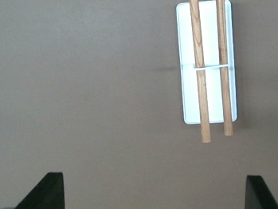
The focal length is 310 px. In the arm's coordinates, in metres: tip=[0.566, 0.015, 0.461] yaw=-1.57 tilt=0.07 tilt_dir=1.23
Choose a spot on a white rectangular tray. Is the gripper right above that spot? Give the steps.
White rectangular tray: at (207, 61)
Spot straight below the gripper: (185, 92)
Gap right in the image ≈ 0.041 m
Gap up in the image ≈ 0.061 m
Image right, in the arm's axes = (cos(yaw), sin(yaw)) = (cos(-1.57), sin(-1.57)) = (0.001, -1.000)
Image up, in the arm's axes = (-sin(yaw), cos(yaw)) = (1.000, 0.001)
Move = gap right × image right + gap up × image up = 0.041 × (0.001, -1.000) + 0.061 × (1.000, 0.001) = (0.061, -0.041) m
New position = tip + move = (0.566, 0.015) + (0.061, -0.041) = (0.627, -0.026) m
Distance to move = √(0.061² + (-0.041)²) = 0.073 m
Lined up (within 0.02 m)? 0.073 ≥ 0.02, so no
